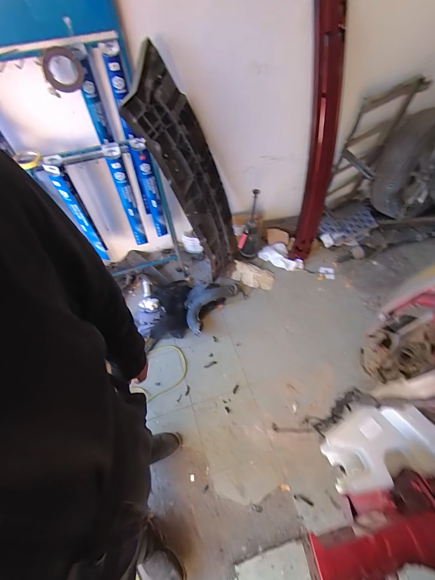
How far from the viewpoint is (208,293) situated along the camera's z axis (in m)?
1.61

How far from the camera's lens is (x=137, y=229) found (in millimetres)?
1436

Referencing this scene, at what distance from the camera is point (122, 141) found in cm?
112.5

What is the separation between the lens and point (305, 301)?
169.8 cm

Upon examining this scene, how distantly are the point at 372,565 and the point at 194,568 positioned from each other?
99.0cm

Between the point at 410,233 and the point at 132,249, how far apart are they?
1.89 meters

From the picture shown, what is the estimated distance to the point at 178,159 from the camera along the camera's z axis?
3.855 feet

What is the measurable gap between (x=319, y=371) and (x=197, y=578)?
0.99 m

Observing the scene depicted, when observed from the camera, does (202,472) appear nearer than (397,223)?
Yes

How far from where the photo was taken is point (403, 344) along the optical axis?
1046 millimetres

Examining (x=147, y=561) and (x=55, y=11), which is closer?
(x=55, y=11)

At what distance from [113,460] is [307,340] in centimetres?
140.8

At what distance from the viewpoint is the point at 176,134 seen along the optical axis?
110.9 centimetres

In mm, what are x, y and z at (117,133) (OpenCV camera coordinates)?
(-403, -632, 1114)

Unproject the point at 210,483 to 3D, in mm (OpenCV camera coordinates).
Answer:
(-32, 855, 1231)

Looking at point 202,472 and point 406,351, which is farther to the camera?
point 202,472

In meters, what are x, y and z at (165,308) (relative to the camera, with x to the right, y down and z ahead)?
(-0.301, 0.107, 1.607)

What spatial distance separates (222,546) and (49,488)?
1.27 metres

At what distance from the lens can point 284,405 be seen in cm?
137.0

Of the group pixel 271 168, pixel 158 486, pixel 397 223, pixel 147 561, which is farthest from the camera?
pixel 397 223

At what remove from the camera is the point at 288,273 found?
1790 millimetres

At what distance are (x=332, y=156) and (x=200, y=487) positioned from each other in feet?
5.82

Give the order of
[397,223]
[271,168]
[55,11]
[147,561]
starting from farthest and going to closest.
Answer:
[397,223] → [271,168] → [147,561] → [55,11]
